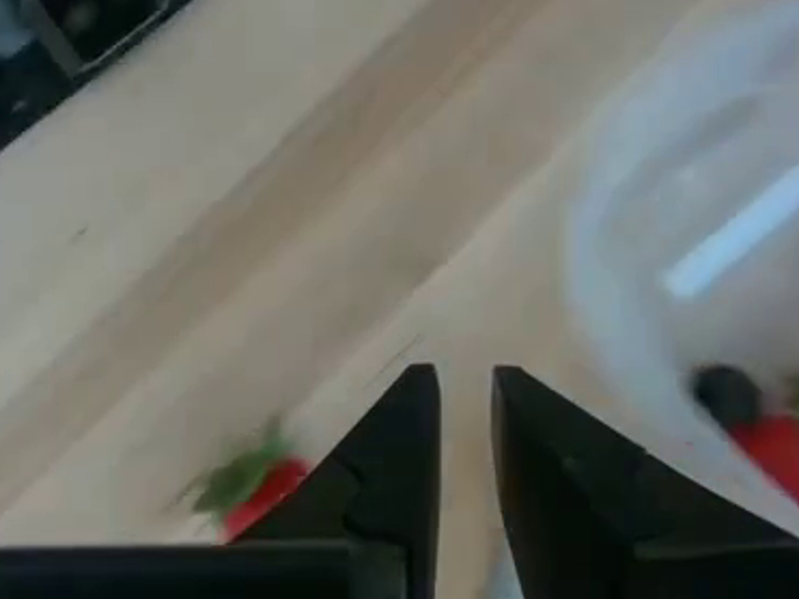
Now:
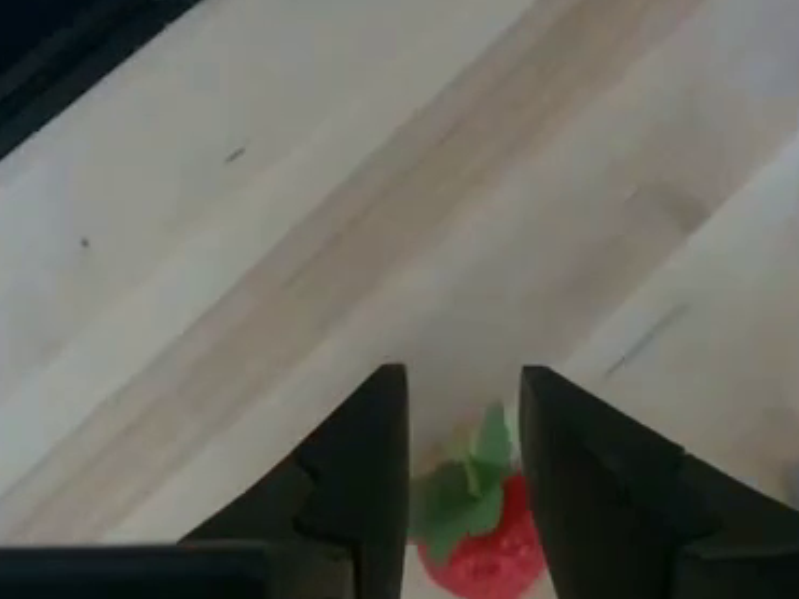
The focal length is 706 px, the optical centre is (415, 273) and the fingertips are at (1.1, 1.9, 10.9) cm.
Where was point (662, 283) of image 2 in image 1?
[405, 319]
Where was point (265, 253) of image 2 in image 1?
[101, 310]
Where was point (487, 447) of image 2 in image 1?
[266, 443]
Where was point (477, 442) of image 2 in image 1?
[260, 441]
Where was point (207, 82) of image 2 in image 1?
[56, 177]
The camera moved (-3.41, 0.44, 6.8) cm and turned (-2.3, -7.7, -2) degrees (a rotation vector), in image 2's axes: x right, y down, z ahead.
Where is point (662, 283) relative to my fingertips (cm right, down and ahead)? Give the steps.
In image 1: (405, 319)
Lens distortion: small
With the camera's turn undone = (405, 319) rotated by (2.3, 7.7, 2) degrees = (499, 292)
Parallax in x = 499 - 662 = -163 px
Pixels from centre = 499 - 415 = 84 px
Depth = (focal length * move right - pixels from centre * move ahead) / parallax = (706 * (-3.41) - 84 * 6.8) / (-163) = (-2407.46 - 571.2) / (-163) = -2978.66 / (-163) = 18.3 cm
Right of the camera = (x - centre x) * depth / focal length = (662 - 415) * 18.3 / 706 = 6.4 cm
Down from the camera = (y - centre y) * depth / focal length = (283 - 273) * 18.3 / 706 = 0.3 cm
From the fingertips = (right, down, depth) - fingertips = (6.4, 0.3, 18.3) - (1.1, 1.9, 10.9) = (5.3, -1.6, 7.4) cm
Between the fingers? no
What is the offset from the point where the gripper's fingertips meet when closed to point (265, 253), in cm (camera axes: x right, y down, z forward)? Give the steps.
In image 1: (101, 310)
Lens distortion: small
With the camera's turn undone = (101, 310) rotated by (2.3, 7.7, 2) degrees = (209, 272)
Parallax in x = 209 - 265 = -56 px
Pixels from centre = 209 - 415 = -206 px
Depth = (focal length * move right - pixels from centre * move ahead) / parallax = (706 * (-3.41) - (-206) * 6.8) / (-56) = (-2407.46 - (-1400.8)) / (-56) = -1006.66 / (-56) = 18.0 cm
Right of the camera = (x - centre x) * depth / focal length = (265 - 415) * 18.0 / 706 = -3.8 cm
Down from the camera = (y - centre y) * depth / focal length = (253 - 273) * 18.0 / 706 = -0.5 cm
From the fingertips = (right, down, depth) - fingertips = (-3.8, -0.5, 18.0) - (1.1, 1.9, 10.9) = (-4.9, -2.4, 7.1) cm
Between the fingers? no
